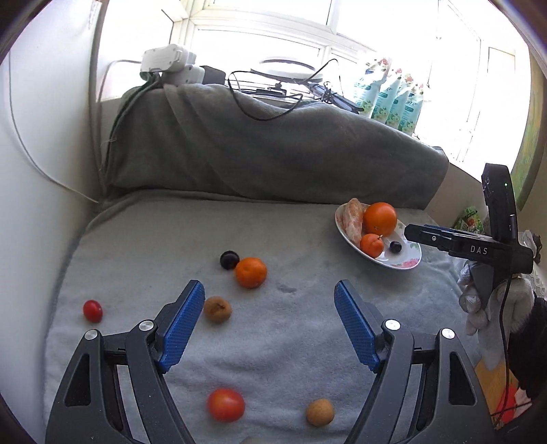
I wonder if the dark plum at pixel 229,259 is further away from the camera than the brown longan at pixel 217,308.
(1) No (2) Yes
(2)
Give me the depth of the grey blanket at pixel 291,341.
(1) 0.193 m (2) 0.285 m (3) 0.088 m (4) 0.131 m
(1)
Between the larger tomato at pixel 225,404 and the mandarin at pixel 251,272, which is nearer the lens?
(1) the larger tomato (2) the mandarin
(1)
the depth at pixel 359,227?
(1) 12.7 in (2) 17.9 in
(1)
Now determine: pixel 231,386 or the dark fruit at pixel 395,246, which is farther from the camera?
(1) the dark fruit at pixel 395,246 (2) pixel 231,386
(1)
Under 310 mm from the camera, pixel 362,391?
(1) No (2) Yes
(2)
